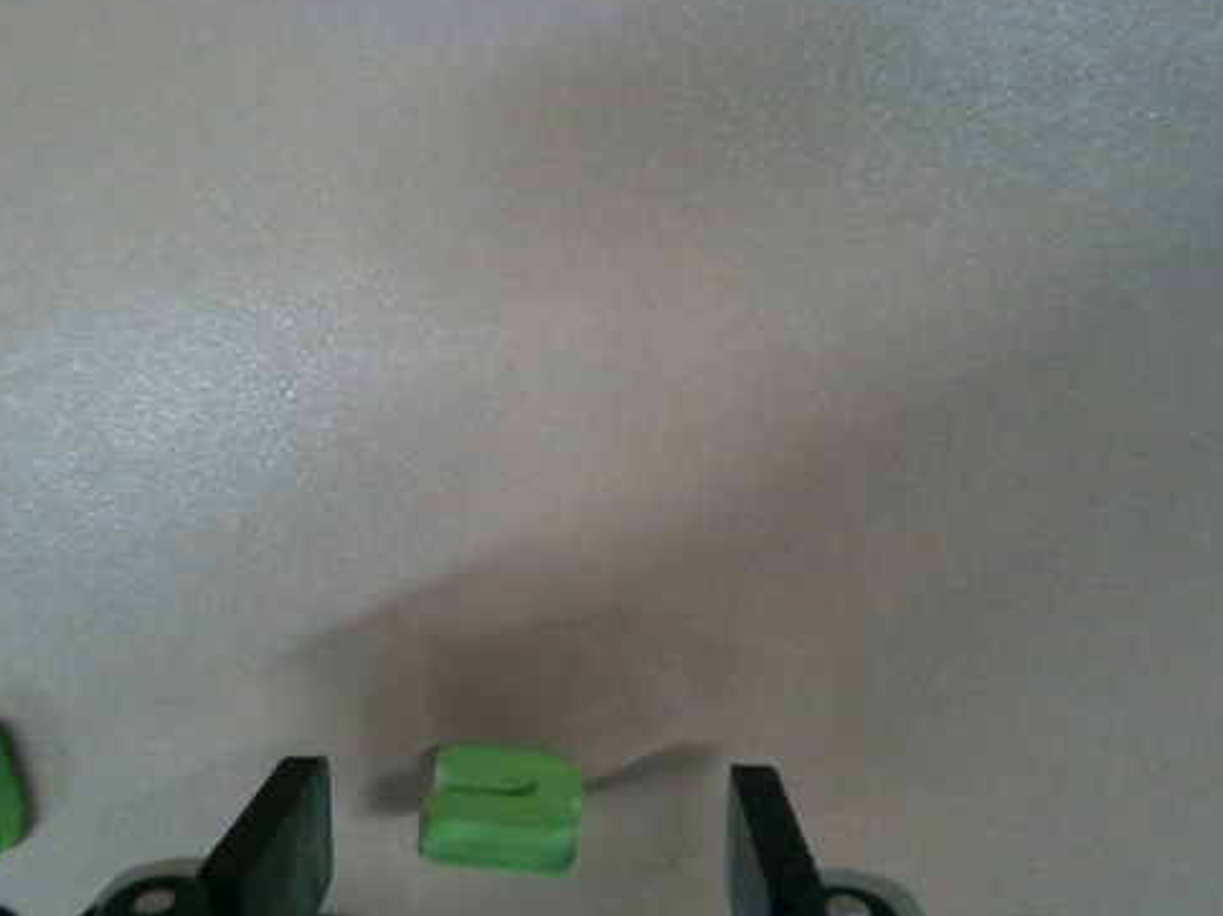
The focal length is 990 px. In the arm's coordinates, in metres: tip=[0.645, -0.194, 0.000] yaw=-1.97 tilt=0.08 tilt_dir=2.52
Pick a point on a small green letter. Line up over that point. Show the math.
Small green letter: at (501, 808)
Going straight down, the gripper lands at: (527, 834)
Gap right in the picture ≈ -0.002 m
Gap up in the picture ≈ 0.010 m
Picture right, in the arm's axes = (cos(yaw), sin(yaw)) = (cos(-1.97), sin(-1.97)) = (-0.389, -0.921)
Picture up, in the arm's axes = (-sin(yaw), cos(yaw)) = (0.921, -0.389)
Move = gap right × picture right + gap up × picture up = -0.002 × (-0.389, -0.921) + 0.010 × (0.921, -0.389) = (0.010, -0.002) m
Target = tip + move = (0.645, -0.194) + (0.010, -0.002) = (0.655, -0.196) m
Length of the move = √(0.010² + (-0.002)²) = 0.010 m
Lined up already (within 0.02 m)? 0.010 < 0.02, so yes
